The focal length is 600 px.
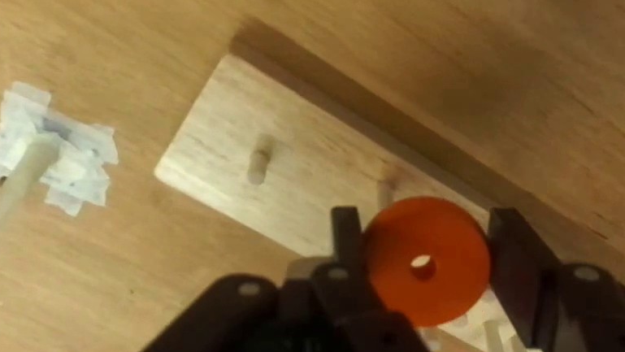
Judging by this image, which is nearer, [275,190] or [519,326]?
[519,326]

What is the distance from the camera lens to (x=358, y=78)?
0.19 metres

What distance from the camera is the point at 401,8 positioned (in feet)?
0.57

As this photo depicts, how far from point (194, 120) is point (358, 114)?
52 millimetres

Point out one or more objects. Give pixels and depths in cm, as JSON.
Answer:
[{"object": "wooden board", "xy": [215, 146], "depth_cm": 19.1}]

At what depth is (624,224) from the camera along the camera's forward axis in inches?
8.45

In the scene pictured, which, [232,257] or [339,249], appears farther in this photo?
[232,257]

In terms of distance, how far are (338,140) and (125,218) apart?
0.09 metres

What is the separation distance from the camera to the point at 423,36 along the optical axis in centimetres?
18.0

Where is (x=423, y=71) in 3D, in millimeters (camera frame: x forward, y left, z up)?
(186, -35, 33)

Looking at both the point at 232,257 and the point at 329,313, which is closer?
the point at 329,313

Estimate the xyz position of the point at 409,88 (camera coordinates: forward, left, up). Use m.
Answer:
(0.189, -0.031, 0.028)

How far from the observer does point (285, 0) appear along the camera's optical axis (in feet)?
0.58

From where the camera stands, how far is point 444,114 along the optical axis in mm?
194

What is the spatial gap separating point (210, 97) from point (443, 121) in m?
0.07

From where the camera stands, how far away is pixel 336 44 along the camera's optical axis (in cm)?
18.2

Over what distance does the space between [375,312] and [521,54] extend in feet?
0.36

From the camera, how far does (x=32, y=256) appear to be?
23.6cm
